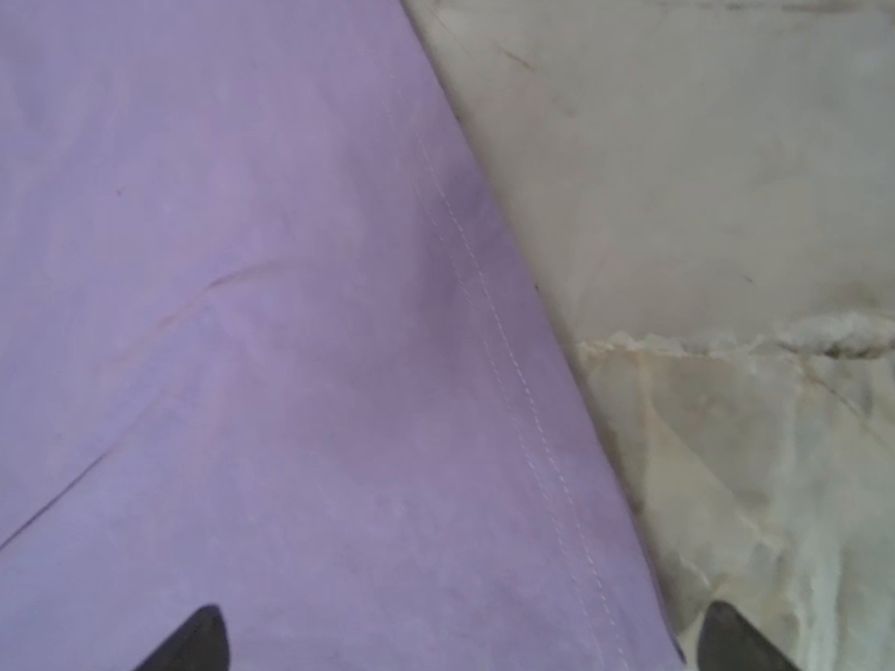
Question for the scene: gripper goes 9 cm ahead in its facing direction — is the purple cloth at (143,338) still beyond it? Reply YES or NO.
YES
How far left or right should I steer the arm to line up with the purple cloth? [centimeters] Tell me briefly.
Close to 11.9 cm left.
